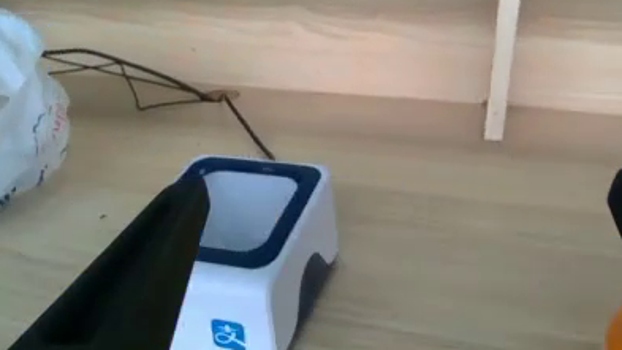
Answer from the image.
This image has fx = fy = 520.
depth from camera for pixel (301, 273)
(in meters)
0.274 m
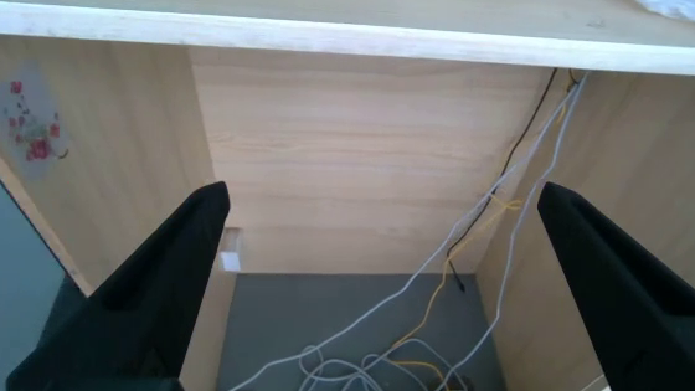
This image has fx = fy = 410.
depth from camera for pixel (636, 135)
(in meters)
0.659 m
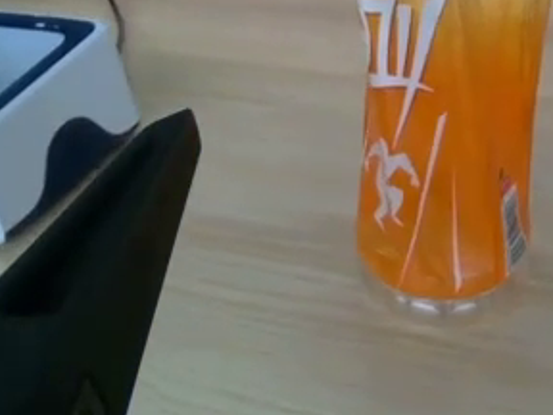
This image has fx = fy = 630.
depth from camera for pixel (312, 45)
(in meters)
0.446 m
